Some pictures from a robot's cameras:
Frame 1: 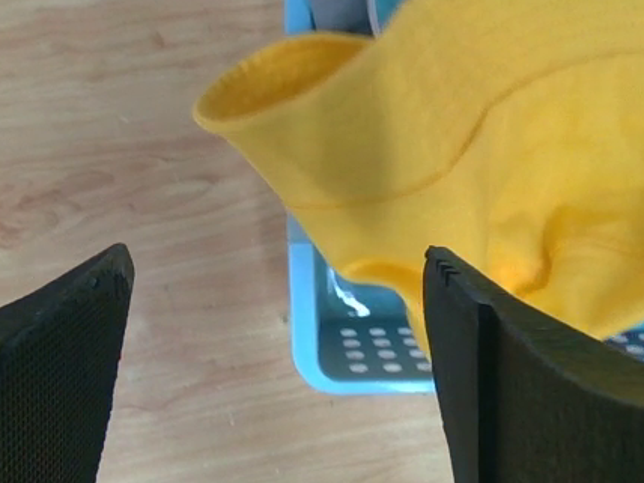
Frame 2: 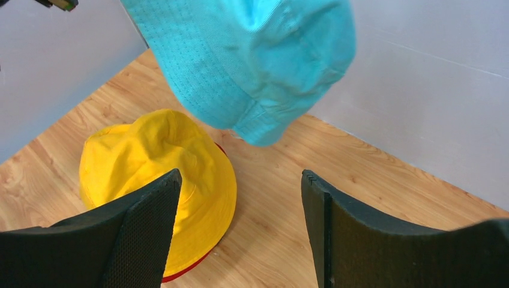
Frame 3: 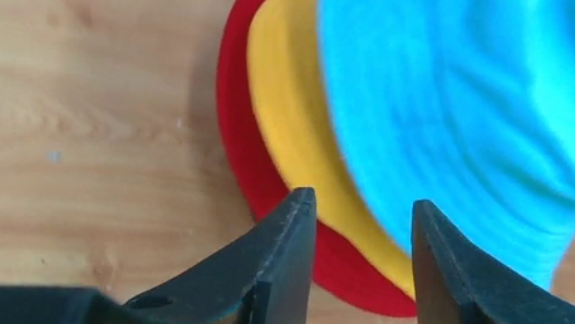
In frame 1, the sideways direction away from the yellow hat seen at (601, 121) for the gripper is left.
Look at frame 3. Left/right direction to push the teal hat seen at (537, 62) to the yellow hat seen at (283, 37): left.
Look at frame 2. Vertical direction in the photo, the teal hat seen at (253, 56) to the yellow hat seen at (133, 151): down.
